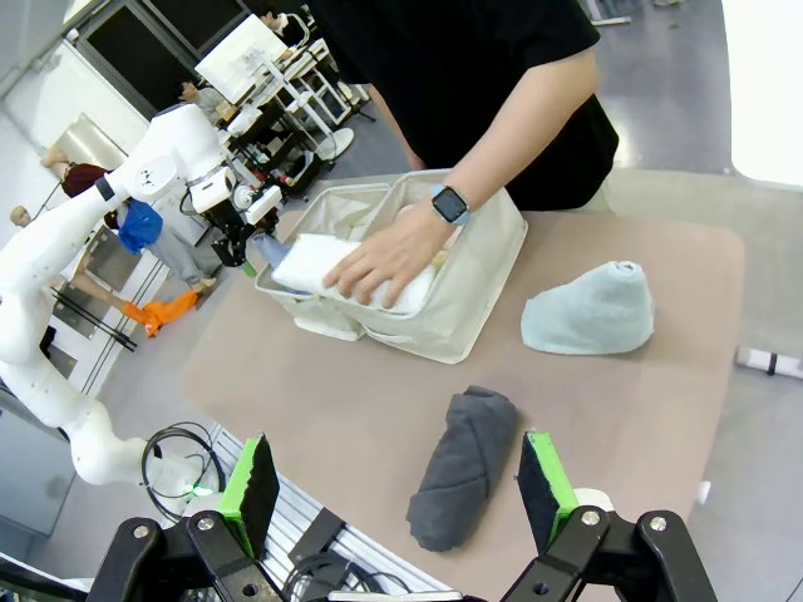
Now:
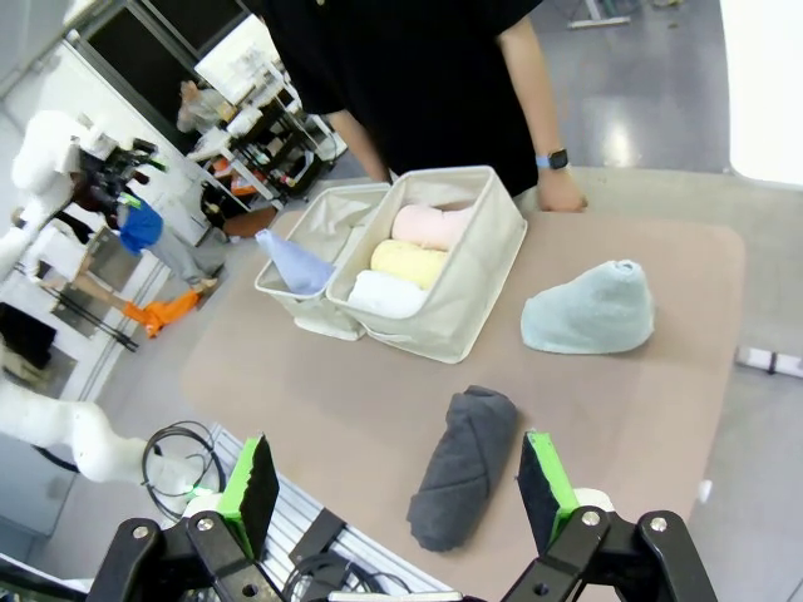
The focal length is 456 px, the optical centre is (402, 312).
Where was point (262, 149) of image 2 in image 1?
[262, 149]
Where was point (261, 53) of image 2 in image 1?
[261, 52]
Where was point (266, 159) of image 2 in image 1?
[266, 159]
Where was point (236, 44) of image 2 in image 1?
[237, 43]
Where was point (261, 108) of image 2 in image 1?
[261, 107]
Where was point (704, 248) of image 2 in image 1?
[704, 249]
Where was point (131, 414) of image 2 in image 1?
[129, 414]
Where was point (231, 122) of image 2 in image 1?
[231, 121]
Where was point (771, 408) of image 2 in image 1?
[770, 409]
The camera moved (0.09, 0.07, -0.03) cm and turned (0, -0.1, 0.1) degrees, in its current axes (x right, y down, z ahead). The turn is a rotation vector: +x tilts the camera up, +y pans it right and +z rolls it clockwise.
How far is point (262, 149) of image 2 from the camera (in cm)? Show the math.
In image 1: (262, 149)
Lens distortion: too large to triangulate
Estimated depth ~ 316.0 cm
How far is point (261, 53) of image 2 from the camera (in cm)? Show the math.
In image 1: (261, 52)
Lens distortion: too large to triangulate
Estimated depth ~ 293.1 cm
